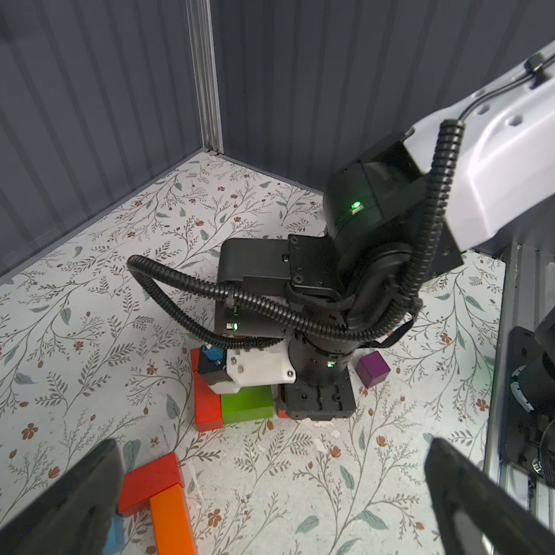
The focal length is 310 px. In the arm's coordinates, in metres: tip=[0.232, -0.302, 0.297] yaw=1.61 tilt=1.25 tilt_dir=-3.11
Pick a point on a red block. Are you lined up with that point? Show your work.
Red block: at (147, 480)
Where the gripper would land, going straight down: below the picture
Error right in the picture ≈ -0.118 m
Error up in the picture ≈ 0.051 m
Picture right, in the arm's axes = (cos(yaw), sin(yaw)) = (cos(1.61), sin(1.61)) = (-0.039, 0.999)
Picture up, in the arm's axes = (-sin(yaw), cos(yaw)) = (-0.999, -0.039)
Move = error right × picture right + error up × picture up = -0.118 × (-0.039, 0.999) + 0.051 × (-0.999, -0.039) = (-0.046, -0.120) m
New position = tip + move = (0.232, -0.302) + (-0.046, -0.120) = (0.186, -0.422) m
Distance to move = √((-0.046)² + (-0.120)²) = 0.129 m
Lined up (within 0.02 m)? 0.129 ≥ 0.02, so no
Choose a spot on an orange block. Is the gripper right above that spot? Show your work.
Orange block: at (177, 534)
Where the gripper would land, going straight down: below the picture
Error right in the picture ≈ -0.080 m
Error up in the picture ≈ 0.011 m
Picture right, in the arm's axes = (cos(yaw), sin(yaw)) = (cos(1.61), sin(1.61)) = (-0.039, 0.999)
Picture up, in the arm's axes = (-sin(yaw), cos(yaw)) = (-0.999, -0.039)
Move = error right × picture right + error up × picture up = -0.080 × (-0.039, 0.999) + 0.011 × (-0.999, -0.039) = (-0.008, -0.080) m
New position = tip + move = (0.232, -0.302) + (-0.008, -0.080) = (0.224, -0.382) m
Distance to move = √((-0.008)² + (-0.080)²) = 0.080 m
Lined up (within 0.02 m)? 0.080 ≥ 0.02, so no
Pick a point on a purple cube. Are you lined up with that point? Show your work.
Purple cube: at (372, 368)
Where the gripper would land, going straight down: below the picture
Error right in the picture ≈ 0.133 m
Error up in the picture ≈ 0.167 m
Picture right, in the arm's axes = (cos(yaw), sin(yaw)) = (cos(1.61), sin(1.61)) = (-0.039, 0.999)
Picture up, in the arm's axes = (-sin(yaw), cos(yaw)) = (-0.999, -0.039)
Move = error right × picture right + error up × picture up = 0.133 × (-0.039, 0.999) + 0.167 × (-0.999, -0.039) = (-0.172, 0.126) m
New position = tip + move = (0.232, -0.302) + (-0.172, 0.126) = (0.060, -0.176) m
Distance to move = √((-0.172)² + 0.126²) = 0.213 m
Lined up (within 0.02 m)? 0.213 ≥ 0.02, so no
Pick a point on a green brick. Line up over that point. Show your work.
Green brick: at (245, 405)
Where the gripper would land, going straight down: below the picture
Error right in the picture ≈ -0.024 m
Error up in the picture ≈ 0.121 m
Picture right, in the arm's axes = (cos(yaw), sin(yaw)) = (cos(1.61), sin(1.61)) = (-0.039, 0.999)
Picture up, in the arm's axes = (-sin(yaw), cos(yaw)) = (-0.999, -0.039)
Move = error right × picture right + error up × picture up = -0.024 × (-0.039, 0.999) + 0.121 × (-0.999, -0.039) = (-0.120, -0.029) m
New position = tip + move = (0.232, -0.302) + (-0.120, -0.029) = (0.112, -0.331) m
Distance to move = √((-0.120)² + (-0.029)²) = 0.123 m
Already lined up (within 0.02 m)? 0.123 ≥ 0.02, so no
